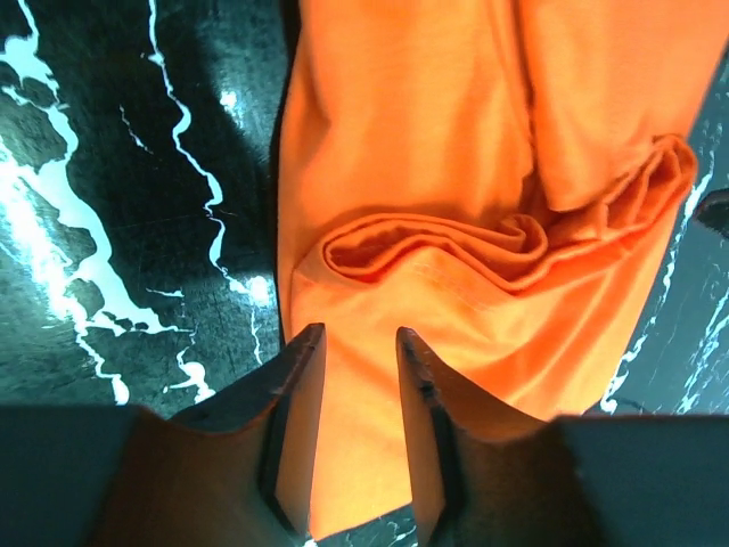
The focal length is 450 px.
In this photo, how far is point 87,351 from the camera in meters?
0.14

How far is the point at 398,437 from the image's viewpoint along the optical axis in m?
0.21

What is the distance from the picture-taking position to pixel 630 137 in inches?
7.13

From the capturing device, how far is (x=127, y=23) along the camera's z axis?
0.360 ft

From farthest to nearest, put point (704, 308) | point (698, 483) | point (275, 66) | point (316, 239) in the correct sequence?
point (704, 308) → point (316, 239) → point (275, 66) → point (698, 483)

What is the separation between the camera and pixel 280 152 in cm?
13.8

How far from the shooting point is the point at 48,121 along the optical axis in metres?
0.11

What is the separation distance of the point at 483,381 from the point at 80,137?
0.634 feet

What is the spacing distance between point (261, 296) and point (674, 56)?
0.634 ft

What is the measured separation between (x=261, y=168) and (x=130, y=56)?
0.04 metres

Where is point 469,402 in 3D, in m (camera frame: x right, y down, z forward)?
(0.019, 0.023, 0.083)

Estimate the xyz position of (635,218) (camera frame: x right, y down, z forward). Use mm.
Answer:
(121, -27, 197)

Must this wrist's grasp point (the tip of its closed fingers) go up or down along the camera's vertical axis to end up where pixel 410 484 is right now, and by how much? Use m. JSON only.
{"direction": "down", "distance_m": 0.027}

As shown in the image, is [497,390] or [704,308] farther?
[704,308]

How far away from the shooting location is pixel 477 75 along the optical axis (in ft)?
0.49

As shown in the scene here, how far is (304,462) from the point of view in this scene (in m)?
0.09

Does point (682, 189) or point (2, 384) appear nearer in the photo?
point (2, 384)

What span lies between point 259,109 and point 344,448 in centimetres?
14.9

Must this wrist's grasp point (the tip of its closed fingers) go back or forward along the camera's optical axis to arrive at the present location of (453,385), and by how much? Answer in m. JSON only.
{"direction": "back", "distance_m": 0.057}

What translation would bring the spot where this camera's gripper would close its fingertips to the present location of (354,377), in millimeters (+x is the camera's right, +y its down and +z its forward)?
(-3, 23, 39)

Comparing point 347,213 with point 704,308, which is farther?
point 704,308

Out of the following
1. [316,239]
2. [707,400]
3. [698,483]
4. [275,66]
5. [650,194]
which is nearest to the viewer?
[698,483]

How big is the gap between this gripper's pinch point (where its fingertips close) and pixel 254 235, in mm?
50

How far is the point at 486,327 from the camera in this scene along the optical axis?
7.66 inches

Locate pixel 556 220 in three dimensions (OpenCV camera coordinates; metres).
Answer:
(0.080, -0.024, 0.186)

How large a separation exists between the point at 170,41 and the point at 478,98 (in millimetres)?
98

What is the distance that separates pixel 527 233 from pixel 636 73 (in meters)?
0.07
